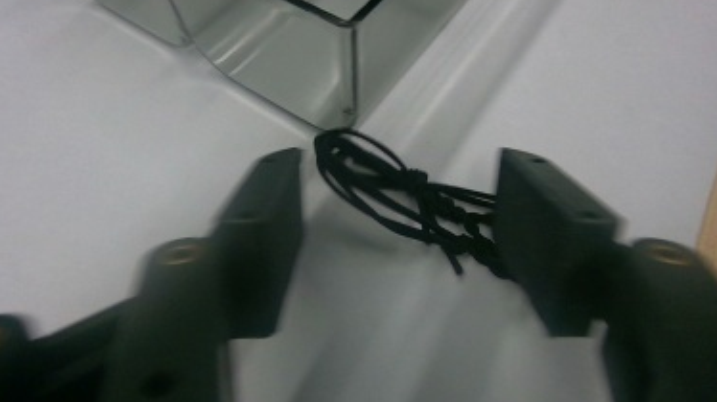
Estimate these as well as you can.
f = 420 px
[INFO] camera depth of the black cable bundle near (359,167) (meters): 0.11
